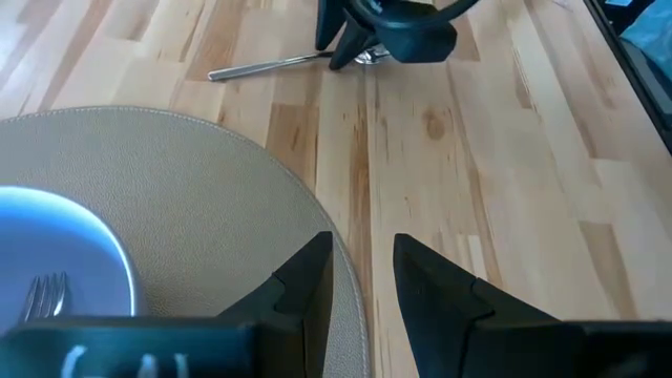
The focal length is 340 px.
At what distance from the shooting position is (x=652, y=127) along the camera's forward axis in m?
0.357

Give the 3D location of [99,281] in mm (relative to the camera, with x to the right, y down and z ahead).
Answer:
(-145, 54, 204)

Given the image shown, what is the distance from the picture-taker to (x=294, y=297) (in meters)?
0.065

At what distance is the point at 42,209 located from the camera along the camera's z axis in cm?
17.2

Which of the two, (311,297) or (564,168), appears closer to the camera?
(311,297)

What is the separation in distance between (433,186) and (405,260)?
0.207 m

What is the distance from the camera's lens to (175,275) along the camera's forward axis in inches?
8.88

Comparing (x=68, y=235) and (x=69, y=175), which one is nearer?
(x=68, y=235)

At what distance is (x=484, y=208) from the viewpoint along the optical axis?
0.283 metres

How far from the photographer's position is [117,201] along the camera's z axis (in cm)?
24.5

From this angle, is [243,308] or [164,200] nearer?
[243,308]

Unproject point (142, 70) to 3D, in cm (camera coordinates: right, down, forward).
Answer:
(-18.0, -11.2, 30.9)

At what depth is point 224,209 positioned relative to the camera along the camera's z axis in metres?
0.253

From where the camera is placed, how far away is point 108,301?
0.669 feet

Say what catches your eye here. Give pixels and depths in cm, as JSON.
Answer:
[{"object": "fork", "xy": [42, 296], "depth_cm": 20.3}]

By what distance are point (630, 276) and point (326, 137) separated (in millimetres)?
272

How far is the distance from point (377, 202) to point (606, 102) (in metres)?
0.297

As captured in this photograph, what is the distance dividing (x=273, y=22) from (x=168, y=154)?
192mm
